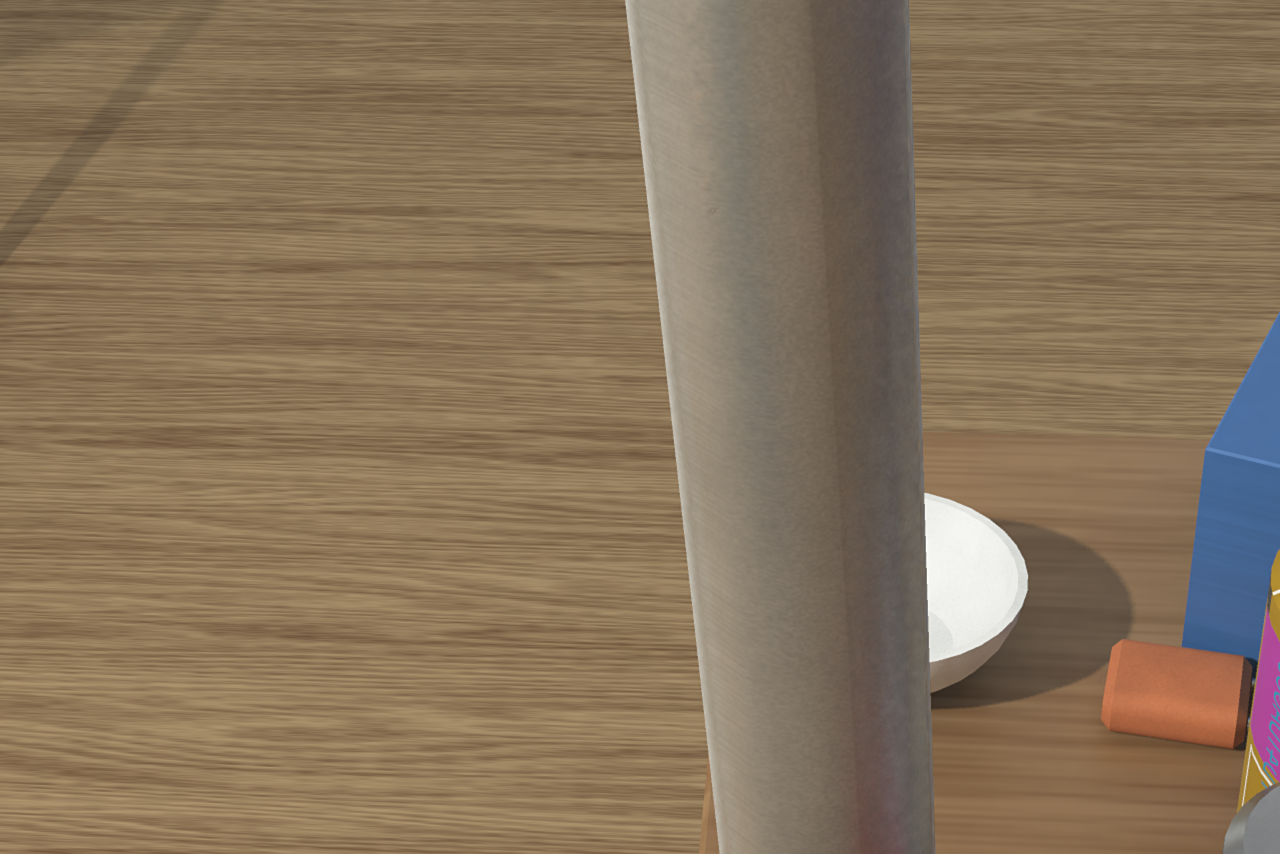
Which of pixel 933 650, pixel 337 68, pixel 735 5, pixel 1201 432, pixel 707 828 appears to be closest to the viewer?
pixel 735 5

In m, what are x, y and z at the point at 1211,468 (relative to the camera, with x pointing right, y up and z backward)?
(0.172, -0.013, -0.775)

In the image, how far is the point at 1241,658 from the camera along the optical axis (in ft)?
2.623

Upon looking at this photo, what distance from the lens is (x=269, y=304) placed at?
7.633ft

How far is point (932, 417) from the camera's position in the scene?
7.054 ft

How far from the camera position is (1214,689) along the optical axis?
78.8 cm

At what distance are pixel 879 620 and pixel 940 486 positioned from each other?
438mm

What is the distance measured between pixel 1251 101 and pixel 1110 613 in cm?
185.6

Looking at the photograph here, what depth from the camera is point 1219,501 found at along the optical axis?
0.780 m

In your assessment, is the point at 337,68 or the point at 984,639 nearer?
the point at 984,639

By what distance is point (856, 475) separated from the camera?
44.8 cm

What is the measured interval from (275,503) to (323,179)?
1.761ft

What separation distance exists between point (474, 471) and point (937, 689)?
132.9cm

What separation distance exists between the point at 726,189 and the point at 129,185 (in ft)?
7.145

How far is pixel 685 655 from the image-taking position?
6.242ft

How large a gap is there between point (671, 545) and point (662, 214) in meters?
1.596

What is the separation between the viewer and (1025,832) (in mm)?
761

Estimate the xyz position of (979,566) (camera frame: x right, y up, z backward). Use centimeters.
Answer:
(11.0, -4.5, -83.6)

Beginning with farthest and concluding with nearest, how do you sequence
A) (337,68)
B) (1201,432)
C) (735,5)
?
1. (337,68)
2. (1201,432)
3. (735,5)

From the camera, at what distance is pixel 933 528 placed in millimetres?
847

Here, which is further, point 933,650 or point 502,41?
point 502,41

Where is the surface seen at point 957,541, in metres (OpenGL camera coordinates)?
(0.104, -0.037, -0.842)
